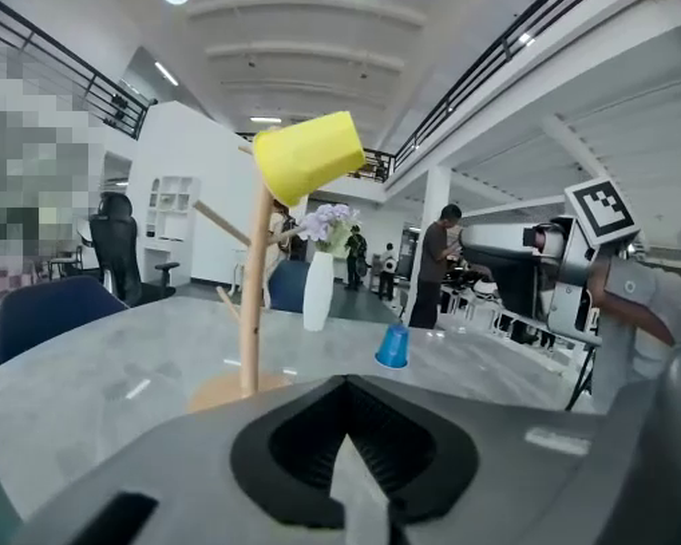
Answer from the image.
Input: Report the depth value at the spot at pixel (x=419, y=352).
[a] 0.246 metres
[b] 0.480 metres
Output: b
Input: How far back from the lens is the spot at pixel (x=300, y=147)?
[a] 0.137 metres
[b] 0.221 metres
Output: a
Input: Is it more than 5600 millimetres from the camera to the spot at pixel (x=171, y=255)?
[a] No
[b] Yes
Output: a
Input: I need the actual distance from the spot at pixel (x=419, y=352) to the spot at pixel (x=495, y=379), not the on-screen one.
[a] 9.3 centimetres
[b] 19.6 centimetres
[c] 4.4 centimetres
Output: b
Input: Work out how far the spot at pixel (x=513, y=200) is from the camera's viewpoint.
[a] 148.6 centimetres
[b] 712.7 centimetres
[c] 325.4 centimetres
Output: c
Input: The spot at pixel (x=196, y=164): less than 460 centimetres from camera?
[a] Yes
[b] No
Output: a
